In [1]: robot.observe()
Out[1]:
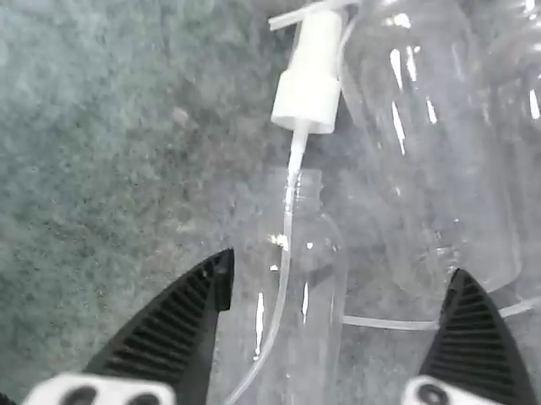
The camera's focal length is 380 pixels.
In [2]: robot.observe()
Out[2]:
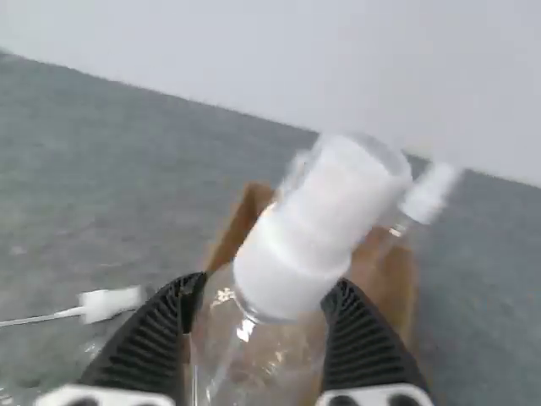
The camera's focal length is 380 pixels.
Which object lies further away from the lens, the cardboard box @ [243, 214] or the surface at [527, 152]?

surface at [527, 152]

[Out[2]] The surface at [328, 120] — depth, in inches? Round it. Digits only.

22

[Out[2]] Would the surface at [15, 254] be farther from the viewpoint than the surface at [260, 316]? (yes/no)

Yes.

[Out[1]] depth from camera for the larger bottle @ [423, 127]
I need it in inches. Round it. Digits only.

6

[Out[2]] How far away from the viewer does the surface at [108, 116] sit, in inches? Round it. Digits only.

19

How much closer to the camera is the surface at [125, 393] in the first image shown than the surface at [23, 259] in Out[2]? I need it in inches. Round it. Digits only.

11

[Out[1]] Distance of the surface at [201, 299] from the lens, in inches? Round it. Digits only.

4

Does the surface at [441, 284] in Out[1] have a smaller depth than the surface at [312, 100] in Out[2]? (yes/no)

Yes.

